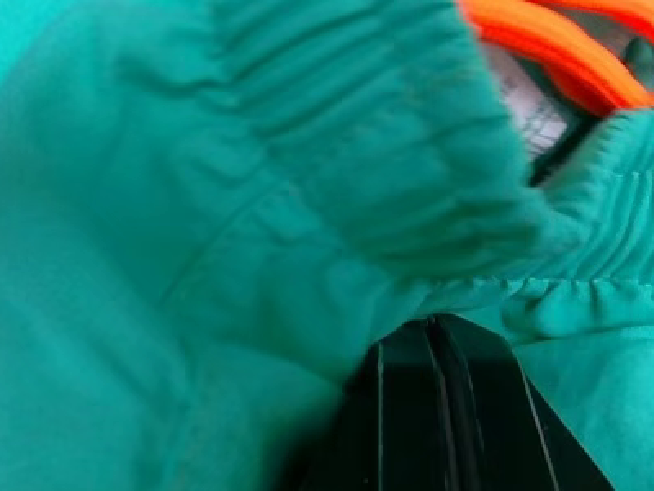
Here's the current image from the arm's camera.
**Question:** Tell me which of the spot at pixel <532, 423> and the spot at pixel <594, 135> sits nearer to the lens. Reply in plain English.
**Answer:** Of the spot at pixel <532, 423> and the spot at pixel <594, 135>, the one in front from the camera's view is the spot at pixel <532, 423>.

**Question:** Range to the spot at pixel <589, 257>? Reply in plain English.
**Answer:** From the viewpoint of this photo, the spot at pixel <589, 257> is 8.8 centimeters away.

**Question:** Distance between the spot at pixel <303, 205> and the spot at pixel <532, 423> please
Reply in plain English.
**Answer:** Taking depth into account, the spot at pixel <303, 205> and the spot at pixel <532, 423> are 3.6 centimeters apart.

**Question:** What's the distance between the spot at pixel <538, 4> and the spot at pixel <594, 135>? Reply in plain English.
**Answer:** The spot at pixel <538, 4> and the spot at pixel <594, 135> are 2.0 centimeters apart.

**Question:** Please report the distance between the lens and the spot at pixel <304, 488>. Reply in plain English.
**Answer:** Relative to the camera, the spot at pixel <304, 488> sits at a depth of 6.2 centimeters.

